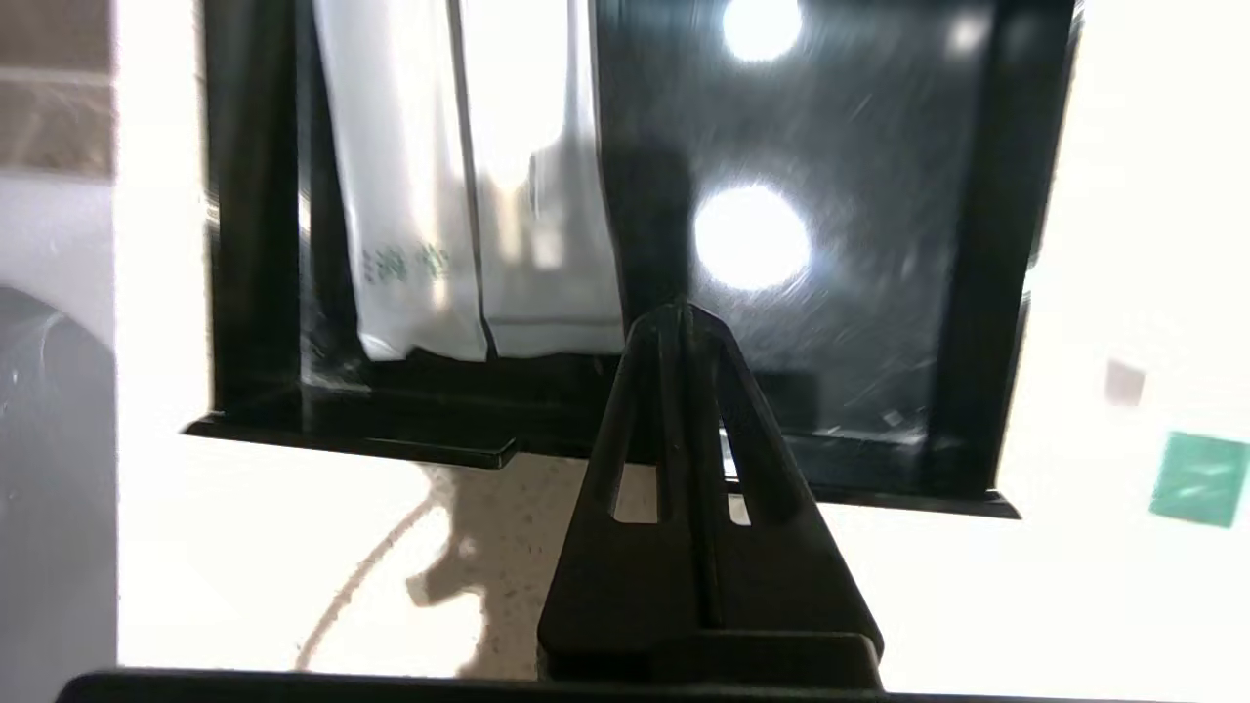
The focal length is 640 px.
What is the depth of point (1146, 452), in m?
0.194
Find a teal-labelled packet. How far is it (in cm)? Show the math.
Position in the image: (1199, 481)
Edge pixels: (1191, 522), (1210, 437)
Size in the image = √((1210 - 1191)² + (522 - 437)²) = 87 px
Physical size ≈ 2.7 cm
Depth = focal length × physical size / size in the image = 640 × 2.7 / 87 = 19.9 cm
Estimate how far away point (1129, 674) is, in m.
0.203
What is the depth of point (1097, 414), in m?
0.193
